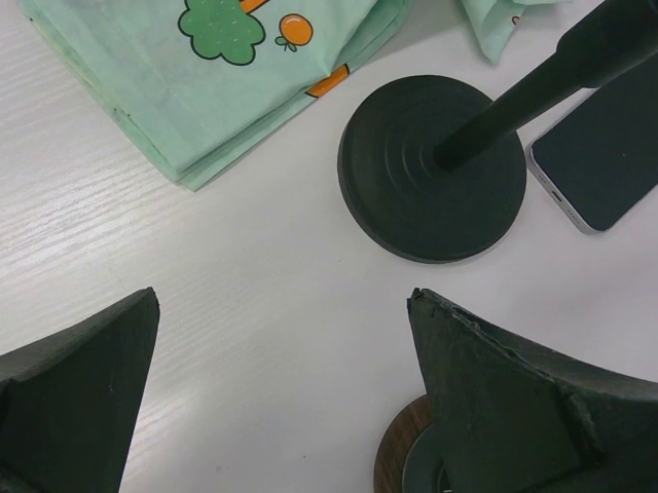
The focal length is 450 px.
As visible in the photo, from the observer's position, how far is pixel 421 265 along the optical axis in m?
0.262

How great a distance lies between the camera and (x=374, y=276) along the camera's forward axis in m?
0.255

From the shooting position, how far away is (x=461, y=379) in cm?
11.0

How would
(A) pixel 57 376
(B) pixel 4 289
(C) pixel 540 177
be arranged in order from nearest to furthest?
(A) pixel 57 376 < (B) pixel 4 289 < (C) pixel 540 177

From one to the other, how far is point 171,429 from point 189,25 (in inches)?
8.66

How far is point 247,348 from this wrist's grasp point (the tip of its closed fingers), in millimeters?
95

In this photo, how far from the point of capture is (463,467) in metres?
0.109

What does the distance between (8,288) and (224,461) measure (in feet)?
0.460

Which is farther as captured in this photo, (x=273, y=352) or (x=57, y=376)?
(x=273, y=352)

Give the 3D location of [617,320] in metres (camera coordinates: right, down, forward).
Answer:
(0.175, 0.046, 0.286)

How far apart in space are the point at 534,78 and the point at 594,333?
177mm

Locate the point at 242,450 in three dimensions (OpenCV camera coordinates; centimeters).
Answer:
(-4.5, 10.4, 22.3)

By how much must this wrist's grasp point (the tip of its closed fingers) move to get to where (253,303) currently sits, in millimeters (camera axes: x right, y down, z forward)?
(-25, 13, 87)

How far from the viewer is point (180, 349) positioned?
224 mm

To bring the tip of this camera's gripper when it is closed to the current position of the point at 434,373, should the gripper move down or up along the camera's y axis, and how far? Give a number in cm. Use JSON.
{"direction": "down", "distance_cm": 1.9}

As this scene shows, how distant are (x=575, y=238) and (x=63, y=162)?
0.994 feet

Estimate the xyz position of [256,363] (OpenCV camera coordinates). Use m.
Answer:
(-0.039, 0.062, 0.231)

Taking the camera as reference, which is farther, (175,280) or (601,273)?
(601,273)

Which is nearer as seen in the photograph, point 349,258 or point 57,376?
point 57,376

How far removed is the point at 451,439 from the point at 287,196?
16.4 cm

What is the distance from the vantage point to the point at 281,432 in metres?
0.229

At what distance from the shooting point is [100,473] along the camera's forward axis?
98 mm

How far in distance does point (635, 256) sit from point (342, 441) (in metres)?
0.218

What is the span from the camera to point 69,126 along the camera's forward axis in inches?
8.98

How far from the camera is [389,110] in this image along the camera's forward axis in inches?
10.18

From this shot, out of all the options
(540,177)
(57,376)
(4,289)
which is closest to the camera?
(57,376)

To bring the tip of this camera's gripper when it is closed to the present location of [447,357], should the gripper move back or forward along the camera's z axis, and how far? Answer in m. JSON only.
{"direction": "back", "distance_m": 0.030}
